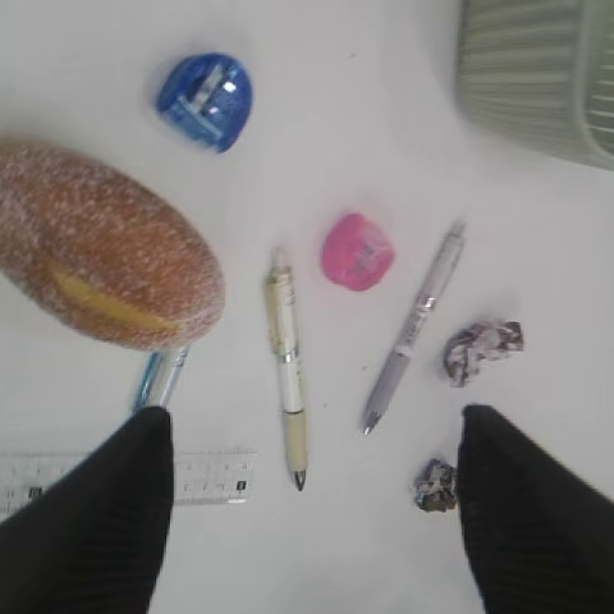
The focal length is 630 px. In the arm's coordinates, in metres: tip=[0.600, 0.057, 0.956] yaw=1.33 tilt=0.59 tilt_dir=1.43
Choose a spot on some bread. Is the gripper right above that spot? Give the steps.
Bread: at (92, 244)
Going straight down, the gripper lands at: (109, 277)
Offset right in the image ≈ -0.004 m
Offset up in the image ≈ 0.012 m
Image right, in the arm's axes = (cos(yaw), sin(yaw)) = (cos(1.33), sin(1.33)) = (0.238, 0.971)
Image up, in the arm's axes = (-sin(yaw), cos(yaw)) = (-0.971, 0.238)
Move = offset right · image right + offset up · image up = -0.004 · (0.238, 0.971) + 0.012 · (-0.971, 0.238) = (-0.013, -0.001) m
Target = tip + move = (0.600, 0.057) + (-0.013, -0.001) = (0.587, 0.056) m
Length of the move = √((-0.013)² + (-0.001)²) = 0.013 m
Lined up (within 0.02 m)? 0.013 < 0.02, so yes
